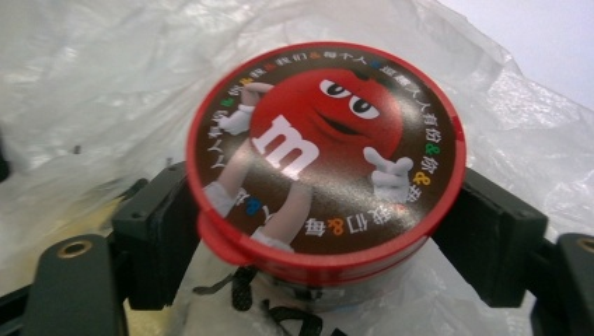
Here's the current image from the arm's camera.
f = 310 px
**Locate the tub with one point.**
column 322, row 156

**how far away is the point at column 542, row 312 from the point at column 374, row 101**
roughly 5.7 cm

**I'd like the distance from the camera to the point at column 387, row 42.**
roughly 19.5 cm

